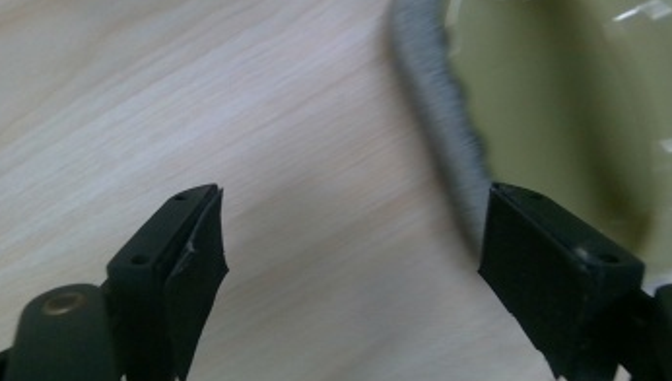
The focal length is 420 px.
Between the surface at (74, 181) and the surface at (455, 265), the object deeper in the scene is the surface at (455, 265).
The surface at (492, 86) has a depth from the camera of 14.2 centimeters.
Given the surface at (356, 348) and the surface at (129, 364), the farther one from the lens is the surface at (356, 348).
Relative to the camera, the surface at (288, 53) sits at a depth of 14.5 centimeters.
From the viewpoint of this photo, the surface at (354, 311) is 15.1 centimeters away.
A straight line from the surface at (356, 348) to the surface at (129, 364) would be 9.5 centimeters long.
